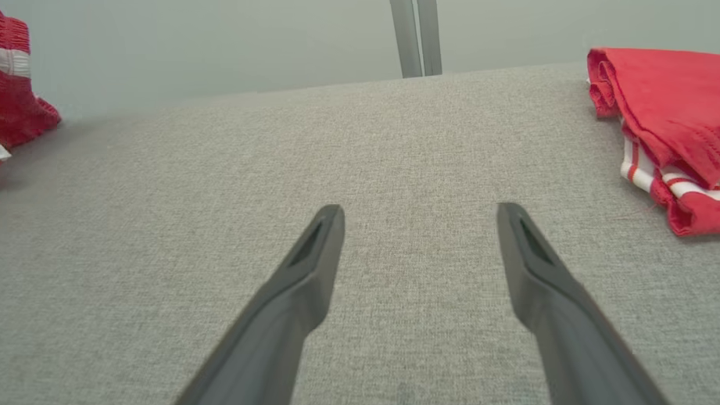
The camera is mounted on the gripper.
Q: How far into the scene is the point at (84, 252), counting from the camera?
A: About 0.269 m.
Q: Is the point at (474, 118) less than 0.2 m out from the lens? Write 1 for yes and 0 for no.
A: 0
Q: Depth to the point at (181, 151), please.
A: It's roughly 0.350 m from the lens.
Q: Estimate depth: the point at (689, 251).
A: It's roughly 0.167 m from the lens.
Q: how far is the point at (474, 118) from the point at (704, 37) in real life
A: 0.583 m or so.
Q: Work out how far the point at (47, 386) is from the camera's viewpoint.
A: It's about 0.201 m away.
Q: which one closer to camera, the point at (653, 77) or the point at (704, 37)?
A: Going with the point at (653, 77).
